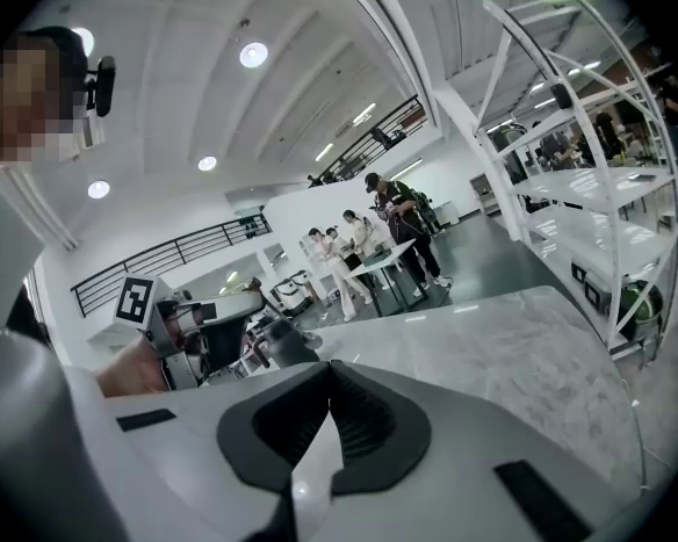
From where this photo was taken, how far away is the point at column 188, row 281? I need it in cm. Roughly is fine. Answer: 368
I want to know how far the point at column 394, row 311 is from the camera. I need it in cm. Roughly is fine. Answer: 219
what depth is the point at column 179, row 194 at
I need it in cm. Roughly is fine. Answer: 403
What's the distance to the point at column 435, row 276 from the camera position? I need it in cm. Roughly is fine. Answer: 215
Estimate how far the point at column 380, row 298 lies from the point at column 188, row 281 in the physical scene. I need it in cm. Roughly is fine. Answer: 466
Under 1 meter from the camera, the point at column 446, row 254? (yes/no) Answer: no
